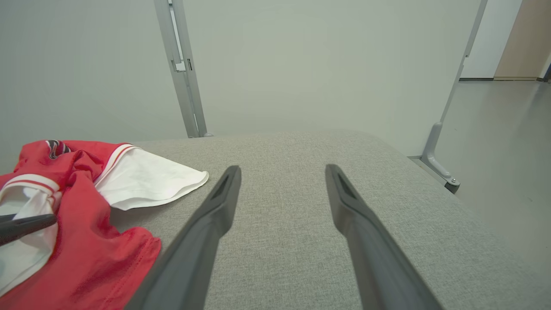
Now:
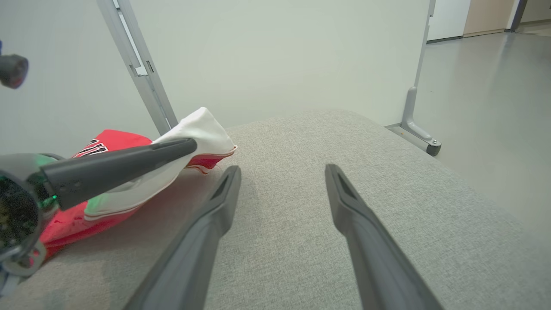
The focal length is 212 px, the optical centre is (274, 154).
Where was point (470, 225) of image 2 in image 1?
[490, 271]
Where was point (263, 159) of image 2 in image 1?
[289, 170]
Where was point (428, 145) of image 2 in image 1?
[447, 183]
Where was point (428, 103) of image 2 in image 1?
[451, 141]
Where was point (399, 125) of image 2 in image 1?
[419, 157]
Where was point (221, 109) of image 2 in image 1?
[247, 114]
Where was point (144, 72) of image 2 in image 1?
[183, 68]
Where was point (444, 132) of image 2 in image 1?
[465, 173]
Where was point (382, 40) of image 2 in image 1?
[415, 73]
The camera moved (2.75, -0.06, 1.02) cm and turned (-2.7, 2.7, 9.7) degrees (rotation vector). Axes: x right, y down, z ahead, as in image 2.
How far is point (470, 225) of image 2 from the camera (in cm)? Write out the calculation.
Match in image 1: (490, 271)
Lens distortion: too large to triangulate
Estimated depth ~ 20.6 cm
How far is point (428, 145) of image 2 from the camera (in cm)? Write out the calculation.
Match in image 1: (447, 183)
Lens distortion: small
Corrected for the turn = (447, 183) rotated by (2.7, -2.7, -9.7) degrees = (432, 145)
Disparity in x = 432 - 428 = 4 px, too small to triangulate
Estimated depth ~ 87.2 cm
